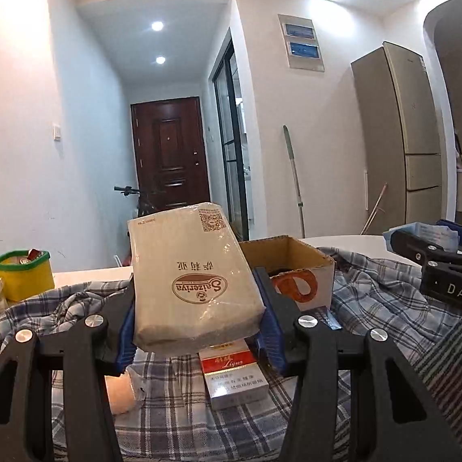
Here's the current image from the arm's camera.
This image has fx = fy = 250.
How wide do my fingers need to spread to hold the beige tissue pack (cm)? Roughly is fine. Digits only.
5
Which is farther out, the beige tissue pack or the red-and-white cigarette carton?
red-and-white cigarette carton
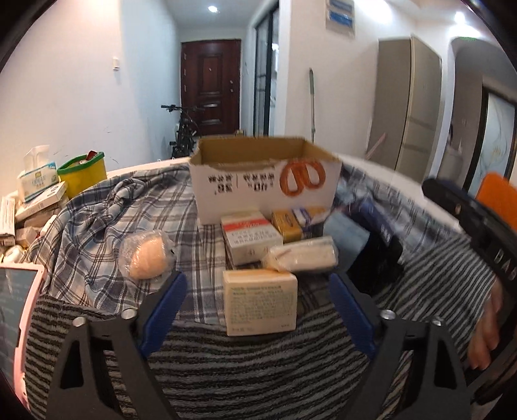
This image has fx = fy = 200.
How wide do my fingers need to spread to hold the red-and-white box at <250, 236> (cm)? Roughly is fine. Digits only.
6
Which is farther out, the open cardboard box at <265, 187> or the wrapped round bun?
open cardboard box
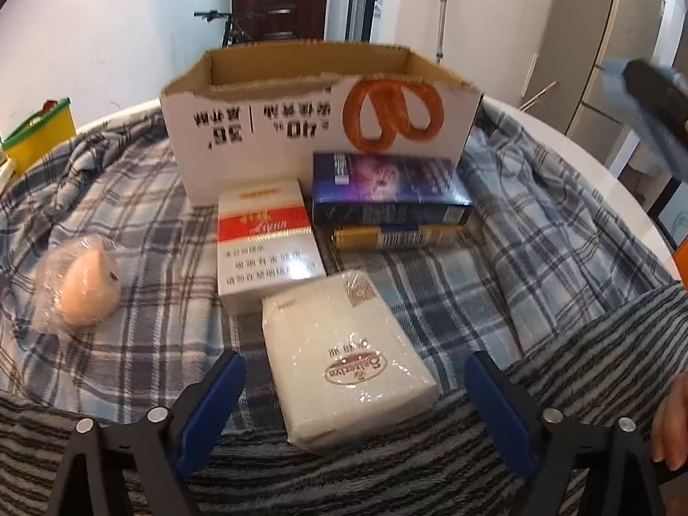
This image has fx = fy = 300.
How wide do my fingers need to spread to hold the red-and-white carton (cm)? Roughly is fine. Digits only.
6
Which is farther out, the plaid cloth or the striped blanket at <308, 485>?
plaid cloth
